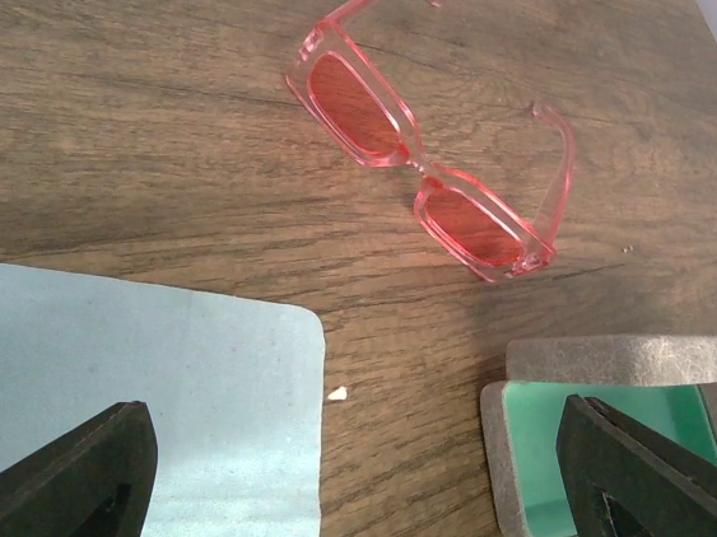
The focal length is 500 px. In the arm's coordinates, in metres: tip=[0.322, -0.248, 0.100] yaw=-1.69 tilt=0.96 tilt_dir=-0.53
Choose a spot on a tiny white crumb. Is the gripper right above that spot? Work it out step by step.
Tiny white crumb: at (338, 391)
Going straight down, the gripper lands at: (221, 445)
Gap right in the picture ≈ 0.044 m
Gap up in the picture ≈ 0.021 m
Picture right, in the arm's axes = (cos(yaw), sin(yaw)) = (cos(-1.69), sin(-1.69)) = (-0.119, -0.993)
Picture up, in the arm's axes = (-sin(yaw), cos(yaw)) = (0.993, -0.119)
Move = gap right × picture right + gap up × picture up = 0.044 × (-0.119, -0.993) + 0.021 × (0.993, -0.119) = (0.016, -0.046) m
Target = tip + move = (0.322, -0.248) + (0.016, -0.046) = (0.338, -0.294) m
Distance to move = √(0.016² + (-0.046)²) = 0.049 m
Lined up (within 0.02 m)? 0.049 ≥ 0.02, so no
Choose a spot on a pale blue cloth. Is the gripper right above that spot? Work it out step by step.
Pale blue cloth: at (215, 383)
Going straight down, the gripper lands at: (221, 445)
Gap right in the picture ≈ -0.004 m
Gap up in the picture ≈ 0.021 m
Picture right, in the arm's axes = (cos(yaw), sin(yaw)) = (cos(-1.69), sin(-1.69)) = (-0.119, -0.993)
Picture up, in the arm's axes = (-sin(yaw), cos(yaw)) = (0.993, -0.119)
Move = gap right × picture right + gap up × picture up = -0.004 × (-0.119, -0.993) + 0.021 × (0.993, -0.119) = (0.021, 0.001) m
Target = tip + move = (0.322, -0.248) + (0.021, 0.001) = (0.343, -0.247) m
Distance to move = √(0.021² + 0.001²) = 0.021 m
Lined up (within 0.02 m)? 0.021 ≥ 0.02, so no
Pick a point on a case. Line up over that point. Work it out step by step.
Case: at (536, 447)
Going straight down, the gripper lands at: (221, 445)
Gap right in the picture ≈ 0.144 m
Gap up in the picture ≈ 0.001 m
Picture right, in the arm's axes = (cos(yaw), sin(yaw)) = (cos(-1.69), sin(-1.69)) = (-0.119, -0.993)
Picture up, in the arm's axes = (-sin(yaw), cos(yaw)) = (0.993, -0.119)
Move = gap right × picture right + gap up × picture up = 0.144 × (-0.119, -0.993) + 0.001 × (0.993, -0.119) = (-0.016, -0.143) m
Target = tip + move = (0.322, -0.248) + (-0.016, -0.143) = (0.306, -0.391) m
Distance to move = √((-0.016)² + (-0.143)²) = 0.144 m
Already lined up (within 0.02 m)? 0.144 ≥ 0.02, so no
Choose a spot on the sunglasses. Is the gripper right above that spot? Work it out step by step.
Sunglasses: at (355, 106)
Going straight down, the gripper lands at: (221, 445)
Gap right in the picture ≈ 0.050 m
Gap up in the picture ≈ 0.160 m
Picture right, in the arm's axes = (cos(yaw), sin(yaw)) = (cos(-1.69), sin(-1.69)) = (-0.119, -0.993)
Picture up, in the arm's axes = (-sin(yaw), cos(yaw)) = (0.993, -0.119)
Move = gap right × picture right + gap up × picture up = 0.050 × (-0.119, -0.993) + 0.160 × (0.993, -0.119) = (0.153, -0.069) m
Target = tip + move = (0.322, -0.248) + (0.153, -0.069) = (0.475, -0.317) m
Distance to move = √(0.153² + (-0.069)²) = 0.168 m
Lined up (within 0.02 m)? 0.168 ≥ 0.02, so no
